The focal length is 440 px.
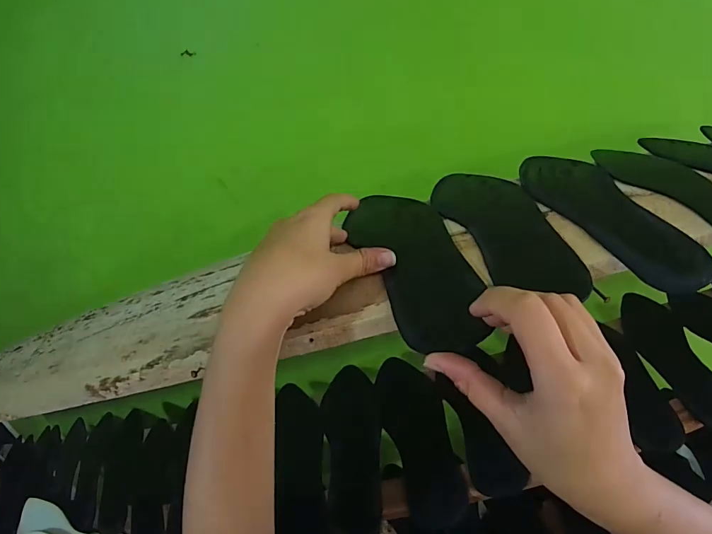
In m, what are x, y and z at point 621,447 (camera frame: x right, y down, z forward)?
(0.123, 0.087, 0.166)

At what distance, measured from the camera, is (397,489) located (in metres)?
0.397

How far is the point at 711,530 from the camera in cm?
19.3

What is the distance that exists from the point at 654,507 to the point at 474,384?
13.6 centimetres

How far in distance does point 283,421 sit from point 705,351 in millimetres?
527

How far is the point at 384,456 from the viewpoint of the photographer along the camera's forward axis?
436mm

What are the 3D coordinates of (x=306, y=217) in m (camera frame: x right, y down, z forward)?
(-0.032, -0.031, 0.276)

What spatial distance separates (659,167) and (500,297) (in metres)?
0.263

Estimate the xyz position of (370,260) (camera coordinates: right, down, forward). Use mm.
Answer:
(10, -4, 301)

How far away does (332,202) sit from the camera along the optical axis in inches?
12.28

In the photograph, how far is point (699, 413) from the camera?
12.67 inches

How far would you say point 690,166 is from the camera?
0.302 m

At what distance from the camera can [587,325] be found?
0.583 ft

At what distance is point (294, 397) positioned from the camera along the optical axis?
56.3cm

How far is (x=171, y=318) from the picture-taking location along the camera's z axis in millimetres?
364
